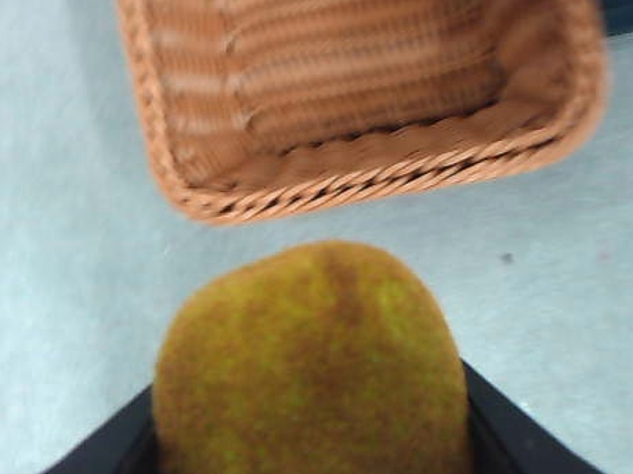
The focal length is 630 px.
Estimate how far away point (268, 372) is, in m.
0.087
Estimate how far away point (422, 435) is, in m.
0.086
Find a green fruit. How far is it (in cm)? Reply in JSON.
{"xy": [313, 395], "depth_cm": 8.6}
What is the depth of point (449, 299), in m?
0.317
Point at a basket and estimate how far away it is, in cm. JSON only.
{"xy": [333, 50], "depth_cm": 32.1}
